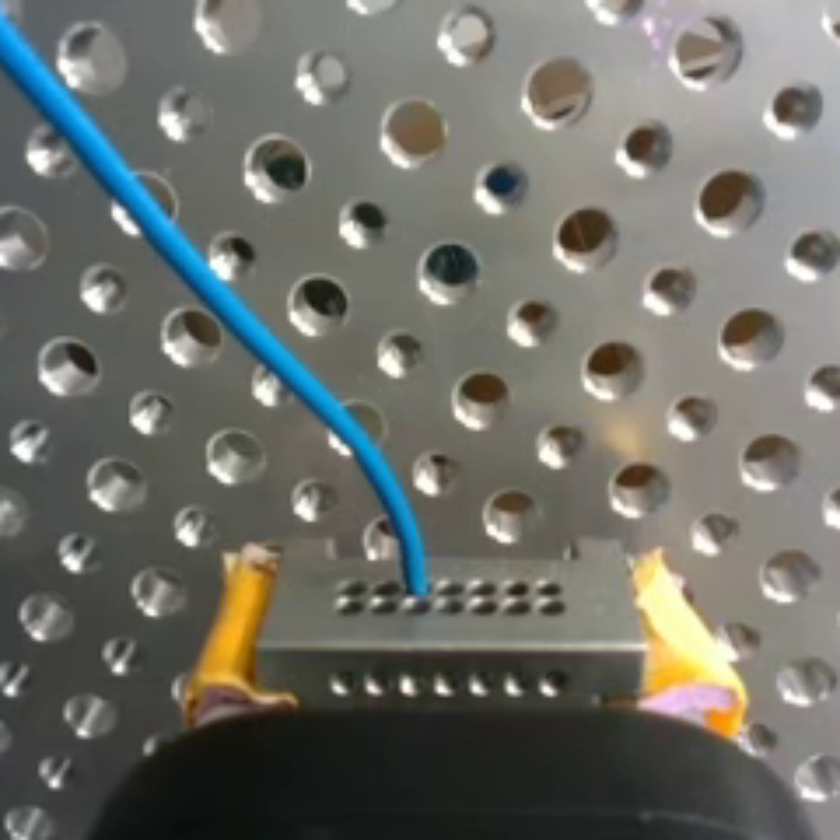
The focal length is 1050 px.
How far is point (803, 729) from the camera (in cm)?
17.9
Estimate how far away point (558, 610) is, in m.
0.12
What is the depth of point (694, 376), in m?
0.16
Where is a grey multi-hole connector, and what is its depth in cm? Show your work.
Position in the image: (523, 635)
Edges: (264, 623), (638, 623)
Apparent size = 638 - 264 = 374 px
True size ≈ 4.0 cm
Depth = focal length × true size / apparent size = 1050 × 4.0 / 374 = 11.2 cm
